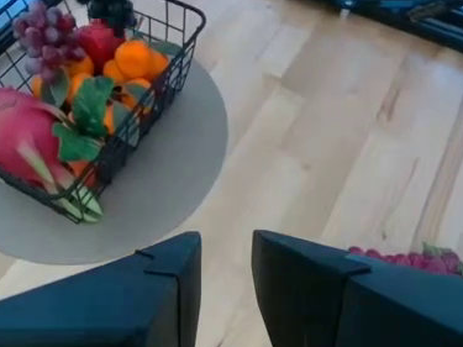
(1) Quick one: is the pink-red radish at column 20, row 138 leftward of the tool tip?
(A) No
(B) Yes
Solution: (B) Yes
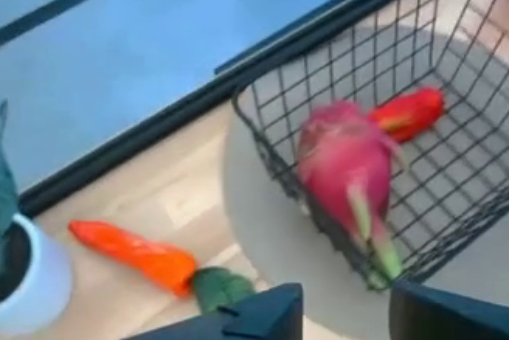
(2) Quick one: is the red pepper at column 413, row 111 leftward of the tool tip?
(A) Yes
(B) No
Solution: (B) No
